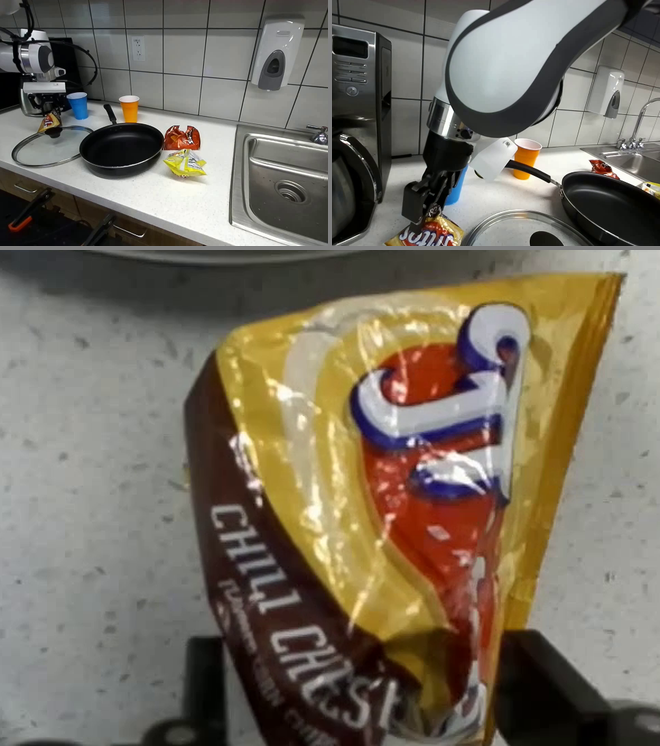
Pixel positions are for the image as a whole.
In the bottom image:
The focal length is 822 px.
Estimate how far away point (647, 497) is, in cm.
21.0
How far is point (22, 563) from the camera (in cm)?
20.2
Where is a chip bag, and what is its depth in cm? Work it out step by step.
Location: (377, 513)
Endpoints: (394, 293), (450, 744)
Apparent size = √((450 - 394)² + (744 - 293)²) = 454 px
Physical size ≈ 7.8 cm
Distance from the camera = focal length × physical size / apparent size = 822 × 7.8 / 454 = 14.1 cm
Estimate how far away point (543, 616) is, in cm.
22.4
